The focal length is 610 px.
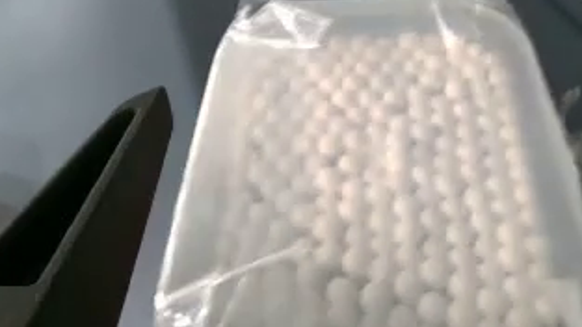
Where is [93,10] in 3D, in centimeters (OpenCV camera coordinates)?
(-8.4, -6.7, 27.1)

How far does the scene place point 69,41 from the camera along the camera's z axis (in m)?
0.258

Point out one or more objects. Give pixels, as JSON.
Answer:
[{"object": "tub", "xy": [385, 223]}]

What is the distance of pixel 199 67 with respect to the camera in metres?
0.237

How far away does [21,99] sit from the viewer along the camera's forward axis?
23.8 centimetres

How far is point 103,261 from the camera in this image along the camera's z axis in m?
0.095

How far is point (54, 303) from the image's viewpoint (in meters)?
0.082

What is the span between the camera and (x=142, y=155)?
11.0cm

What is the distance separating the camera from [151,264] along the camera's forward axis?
0.182 m

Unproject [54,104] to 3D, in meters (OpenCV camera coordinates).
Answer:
(-0.086, -0.022, 0.234)

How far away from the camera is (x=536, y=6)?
0.240 m

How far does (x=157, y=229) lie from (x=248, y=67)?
0.087 meters
